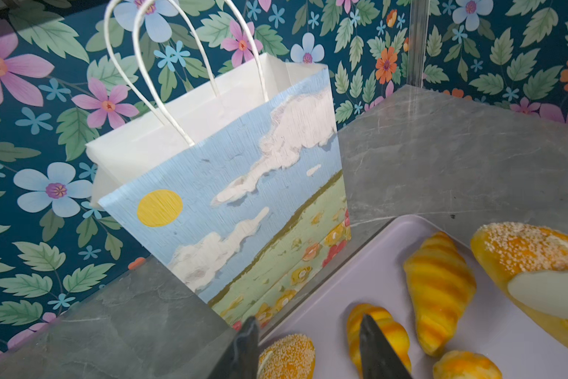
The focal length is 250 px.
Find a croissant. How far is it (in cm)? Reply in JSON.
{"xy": [440, 276], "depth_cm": 29.5}
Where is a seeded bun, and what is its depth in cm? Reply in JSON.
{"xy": [513, 247], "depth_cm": 18.9}
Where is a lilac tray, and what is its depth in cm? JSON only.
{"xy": [548, 376], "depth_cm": 25.2}
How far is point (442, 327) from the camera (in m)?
0.277
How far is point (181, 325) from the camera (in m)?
0.379
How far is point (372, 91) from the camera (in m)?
0.690
